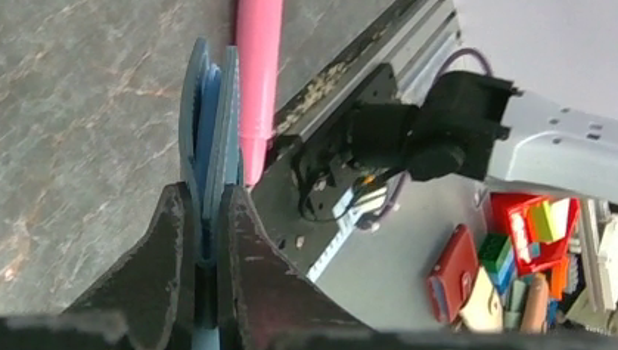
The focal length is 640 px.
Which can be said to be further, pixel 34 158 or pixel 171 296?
pixel 34 158

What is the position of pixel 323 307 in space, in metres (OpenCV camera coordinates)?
(0.001, 0.016, 0.083)

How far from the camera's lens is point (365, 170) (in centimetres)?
64.2

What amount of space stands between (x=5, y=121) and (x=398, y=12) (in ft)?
1.660

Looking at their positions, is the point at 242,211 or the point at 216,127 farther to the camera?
the point at 216,127

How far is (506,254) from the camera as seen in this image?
0.946 metres

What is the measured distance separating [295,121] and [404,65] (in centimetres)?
22.1

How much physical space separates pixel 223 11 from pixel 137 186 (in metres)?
0.156

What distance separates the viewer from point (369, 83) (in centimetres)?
66.4

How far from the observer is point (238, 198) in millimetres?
130

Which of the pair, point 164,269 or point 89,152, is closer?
point 164,269

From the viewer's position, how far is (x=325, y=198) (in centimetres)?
60.0

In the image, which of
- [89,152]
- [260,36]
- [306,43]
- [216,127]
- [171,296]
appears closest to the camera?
[171,296]

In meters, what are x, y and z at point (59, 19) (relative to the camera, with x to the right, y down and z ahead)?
(-0.149, -0.093, 0.361)

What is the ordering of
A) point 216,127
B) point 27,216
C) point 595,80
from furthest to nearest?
1. point 595,80
2. point 27,216
3. point 216,127

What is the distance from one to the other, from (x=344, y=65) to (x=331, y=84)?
0.099ft

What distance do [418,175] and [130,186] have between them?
27.3 centimetres

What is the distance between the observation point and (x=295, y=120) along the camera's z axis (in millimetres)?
575

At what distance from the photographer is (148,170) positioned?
0.430 m

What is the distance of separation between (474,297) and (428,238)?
125 mm

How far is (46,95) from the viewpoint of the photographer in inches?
14.07

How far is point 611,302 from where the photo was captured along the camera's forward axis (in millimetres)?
1527

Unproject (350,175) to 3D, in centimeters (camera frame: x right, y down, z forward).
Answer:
(3.7, -0.1, 63.0)
